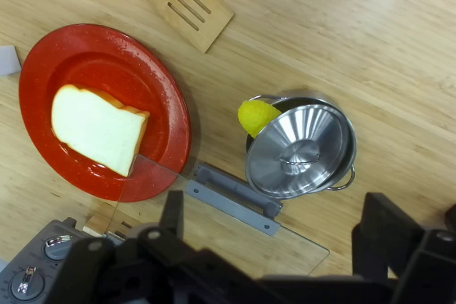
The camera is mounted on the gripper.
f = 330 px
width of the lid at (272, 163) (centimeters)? Somewhere near 12.2 centimeters.
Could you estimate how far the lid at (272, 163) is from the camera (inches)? I'd say 14.1 inches.
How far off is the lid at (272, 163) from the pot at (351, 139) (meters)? Best guess: 0.091 meters.
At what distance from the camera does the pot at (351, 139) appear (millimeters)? Its depth is about 361 millimeters.
